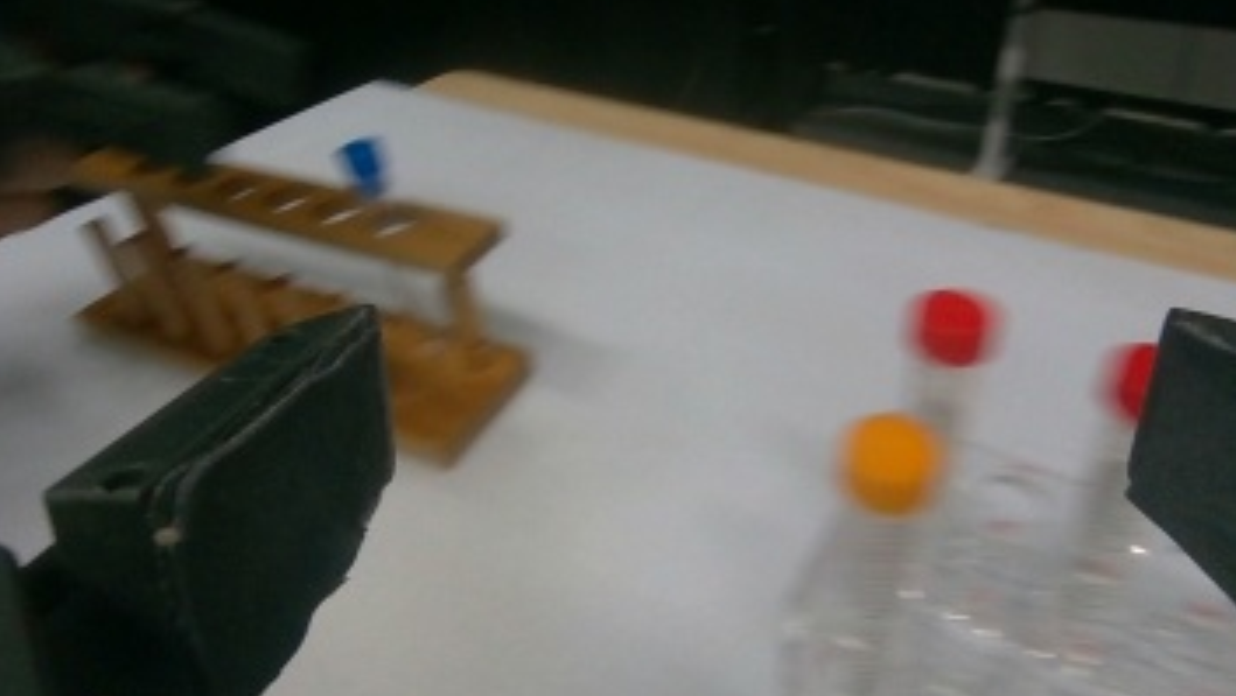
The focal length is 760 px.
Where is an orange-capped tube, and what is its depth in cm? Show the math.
Pixel: (887, 463)
Endpoints: (892, 414), (892, 515)
Apparent span = 515 − 414 = 101 px
Actual span ≈ 2.2 cm
Depth = focal length × actual span / apparent span = 760 × 2.2 / 101 = 16.6 cm
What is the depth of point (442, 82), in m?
0.75
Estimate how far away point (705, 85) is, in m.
1.68
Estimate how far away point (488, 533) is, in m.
0.29
